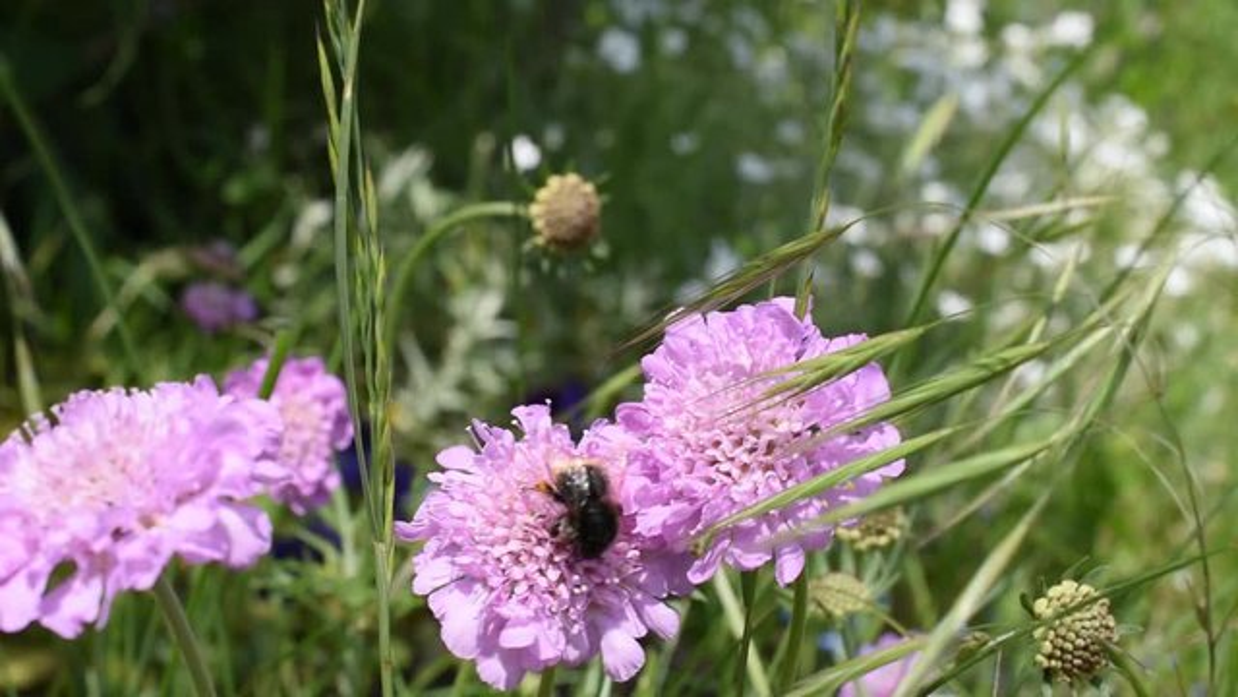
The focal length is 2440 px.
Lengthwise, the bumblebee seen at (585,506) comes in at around 1.7 centimetres.
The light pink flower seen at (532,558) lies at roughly 42.4 centimetres from the camera.
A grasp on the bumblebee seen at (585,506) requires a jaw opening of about 1.0 centimetres.
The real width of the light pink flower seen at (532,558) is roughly 5.0 centimetres.
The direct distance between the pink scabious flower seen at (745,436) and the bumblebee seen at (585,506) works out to 3.0 centimetres.
